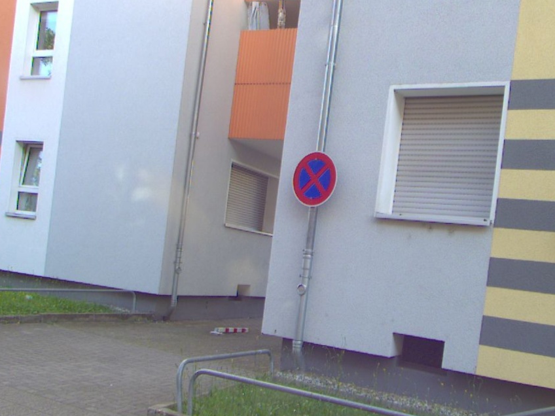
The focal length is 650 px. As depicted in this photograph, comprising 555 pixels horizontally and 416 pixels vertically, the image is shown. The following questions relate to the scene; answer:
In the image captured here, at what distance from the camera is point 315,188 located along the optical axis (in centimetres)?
717

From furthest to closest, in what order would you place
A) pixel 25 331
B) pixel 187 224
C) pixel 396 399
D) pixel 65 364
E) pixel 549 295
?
pixel 187 224, pixel 25 331, pixel 65 364, pixel 396 399, pixel 549 295

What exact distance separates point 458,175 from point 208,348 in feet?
15.5

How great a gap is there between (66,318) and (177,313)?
258 centimetres

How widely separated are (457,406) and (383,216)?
209 cm

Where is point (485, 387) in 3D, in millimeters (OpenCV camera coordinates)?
(2066, 1706, 6133)

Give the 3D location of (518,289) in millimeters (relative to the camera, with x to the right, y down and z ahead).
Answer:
(2292, 737, 5945)

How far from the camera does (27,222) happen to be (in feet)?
45.1

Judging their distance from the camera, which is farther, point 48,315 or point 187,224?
point 187,224

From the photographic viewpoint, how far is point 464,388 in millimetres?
6250

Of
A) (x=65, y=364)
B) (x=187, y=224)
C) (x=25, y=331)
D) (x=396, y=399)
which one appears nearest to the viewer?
(x=396, y=399)

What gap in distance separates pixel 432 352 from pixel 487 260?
117cm

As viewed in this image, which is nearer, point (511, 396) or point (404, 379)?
point (511, 396)

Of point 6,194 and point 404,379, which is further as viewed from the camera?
point 6,194

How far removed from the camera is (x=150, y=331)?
10911 mm

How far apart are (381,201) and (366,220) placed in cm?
25

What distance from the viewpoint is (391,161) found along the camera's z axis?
23.0 feet

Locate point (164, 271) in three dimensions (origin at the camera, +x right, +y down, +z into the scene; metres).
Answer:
(-2.06, 1.14, 12.01)

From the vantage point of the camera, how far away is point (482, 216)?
6.58 m

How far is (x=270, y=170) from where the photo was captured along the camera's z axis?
15217 mm

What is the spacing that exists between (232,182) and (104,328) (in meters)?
4.79

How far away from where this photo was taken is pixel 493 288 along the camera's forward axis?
6104 millimetres

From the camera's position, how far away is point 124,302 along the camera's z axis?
41.0 ft
